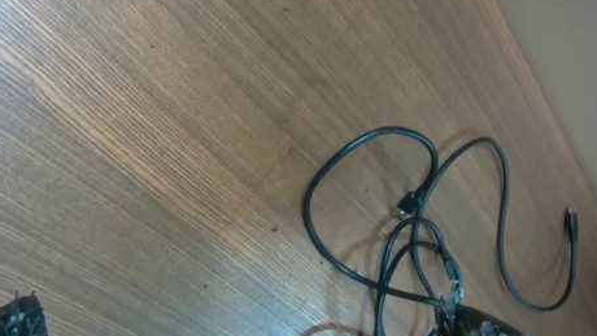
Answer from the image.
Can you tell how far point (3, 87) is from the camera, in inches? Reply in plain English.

The distance between the lens and point (3, 87) is 8.9 in.

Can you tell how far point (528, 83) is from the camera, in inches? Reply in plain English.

The distance between the lens and point (528, 83) is 20.6 in.

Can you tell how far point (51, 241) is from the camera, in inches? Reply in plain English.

The distance between the lens and point (51, 241) is 9.7 in.

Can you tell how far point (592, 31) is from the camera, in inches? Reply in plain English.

The distance between the lens and point (592, 31) is 17.8 in.

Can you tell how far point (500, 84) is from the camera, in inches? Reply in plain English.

The distance between the lens and point (500, 84) is 19.4 in.

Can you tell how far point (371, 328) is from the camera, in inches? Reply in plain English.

The distance between the lens and point (371, 328) is 16.2 in.

